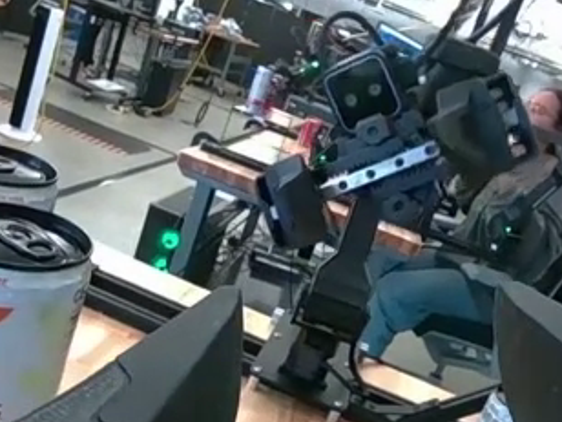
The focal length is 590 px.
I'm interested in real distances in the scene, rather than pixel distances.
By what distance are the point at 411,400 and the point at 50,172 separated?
0.605 m

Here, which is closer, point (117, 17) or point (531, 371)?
point (531, 371)

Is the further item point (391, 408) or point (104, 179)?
point (104, 179)

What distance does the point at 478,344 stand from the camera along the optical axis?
1995 mm

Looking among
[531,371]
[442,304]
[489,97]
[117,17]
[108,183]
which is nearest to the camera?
[531,371]

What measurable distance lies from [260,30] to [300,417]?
16.982 ft

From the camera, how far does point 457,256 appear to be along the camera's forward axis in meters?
1.957

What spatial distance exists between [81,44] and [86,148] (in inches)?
63.90

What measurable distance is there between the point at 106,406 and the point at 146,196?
3941mm

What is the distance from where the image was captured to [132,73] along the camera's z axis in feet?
19.504

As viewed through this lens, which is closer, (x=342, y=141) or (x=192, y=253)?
(x=342, y=141)

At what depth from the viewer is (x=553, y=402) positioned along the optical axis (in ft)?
0.264

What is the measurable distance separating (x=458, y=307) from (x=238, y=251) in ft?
3.919

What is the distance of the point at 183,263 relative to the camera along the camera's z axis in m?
2.090

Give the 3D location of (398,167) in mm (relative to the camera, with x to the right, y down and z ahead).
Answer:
(75, -28, 375)

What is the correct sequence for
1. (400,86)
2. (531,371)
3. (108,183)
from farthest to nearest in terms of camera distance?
(108,183)
(400,86)
(531,371)

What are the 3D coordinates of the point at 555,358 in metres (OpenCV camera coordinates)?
(0.038, 0.020, 0.079)

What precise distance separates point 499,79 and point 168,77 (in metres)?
5.669

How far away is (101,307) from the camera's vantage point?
30.46 inches

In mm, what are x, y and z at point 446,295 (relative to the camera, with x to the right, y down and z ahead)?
(545, 277, 1921)

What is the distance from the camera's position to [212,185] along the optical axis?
178.7cm

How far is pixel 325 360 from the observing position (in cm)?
73.3

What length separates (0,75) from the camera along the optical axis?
17.294 ft
